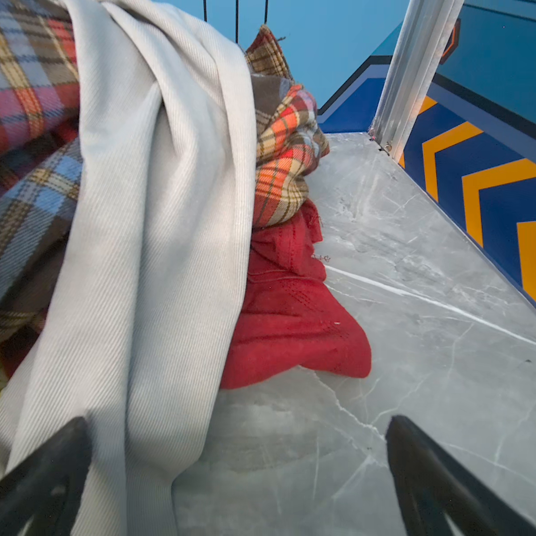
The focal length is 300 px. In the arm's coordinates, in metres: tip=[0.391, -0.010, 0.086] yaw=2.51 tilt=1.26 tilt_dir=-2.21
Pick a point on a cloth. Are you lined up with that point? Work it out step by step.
Cloth: at (288, 325)
Spot straight below the gripper: (233, 486)
Error right in the image ≈ 0.031 m
Error up in the image ≈ 0.067 m
Image right, in the arm's axes = (cos(yaw), sin(yaw)) = (cos(2.51), sin(2.51)) = (-0.807, 0.590)
Image up, in the arm's axes = (-sin(yaw), cos(yaw)) = (-0.590, -0.807)
Move = error right · image right + error up · image up = 0.031 · (-0.807, 0.590) + 0.067 · (-0.590, -0.807) = (-0.065, -0.036) m
Goal = tip + move = (0.391, -0.010) + (-0.065, -0.036) = (0.326, -0.046) m
Distance to move = √((-0.065)² + (-0.036)²) = 0.074 m
Lined up (within 0.02 m)? 0.074 ≥ 0.02, so no
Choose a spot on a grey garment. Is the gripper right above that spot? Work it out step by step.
Grey garment: at (152, 232)
Spot straight below the gripper: (233, 486)
Error right in the image ≈ -0.031 m
Error up in the image ≈ 0.056 m
Image right, in the arm's axes = (cos(yaw), sin(yaw)) = (cos(2.51), sin(2.51)) = (-0.807, 0.590)
Image up, in the arm's axes = (-sin(yaw), cos(yaw)) = (-0.590, -0.807)
Move = error right · image right + error up · image up = -0.031 · (-0.807, 0.590) + 0.056 · (-0.590, -0.807) = (-0.008, -0.063) m
Goal = tip + move = (0.391, -0.010) + (-0.008, -0.063) = (0.383, -0.073) m
Distance to move = √((-0.008)² + (-0.063)²) = 0.064 m
Lined up (within 0.02 m)? 0.064 ≥ 0.02, so no
